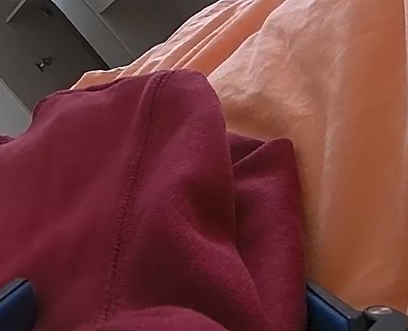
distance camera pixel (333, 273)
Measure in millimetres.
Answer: 152 mm
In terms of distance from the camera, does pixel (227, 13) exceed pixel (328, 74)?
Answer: yes
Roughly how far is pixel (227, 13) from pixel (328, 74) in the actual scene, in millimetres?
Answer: 415 mm
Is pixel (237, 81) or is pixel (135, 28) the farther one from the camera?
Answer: pixel (135, 28)
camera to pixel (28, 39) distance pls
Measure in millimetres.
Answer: 2250 mm
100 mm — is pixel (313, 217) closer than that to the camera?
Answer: no
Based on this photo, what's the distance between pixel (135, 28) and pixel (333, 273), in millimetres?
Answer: 2025 mm
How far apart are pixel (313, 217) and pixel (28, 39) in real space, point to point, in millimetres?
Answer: 2389 mm
